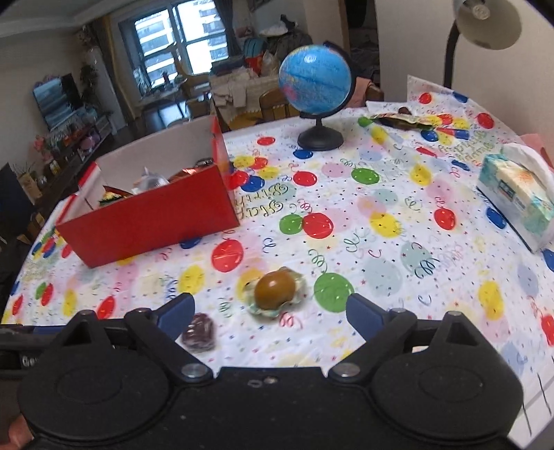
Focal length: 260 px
[INFO] the wrapped egg at (275,290) depth value: 255 mm
[INFO] depth to the point at (285,361): 226 mm
[INFO] the point at (200,236) camera distance: 365 mm
[INFO] less depth (the point at (213,77) vs the point at (89,265)): the point at (89,265)
[INFO] shallower of the point at (120,279) and the point at (362,52): the point at (120,279)
[INFO] measured depth of the point at (380,293): 257 mm
[INFO] true distance the wrapped egg at (275,290) to the point at (89,265): 327 mm
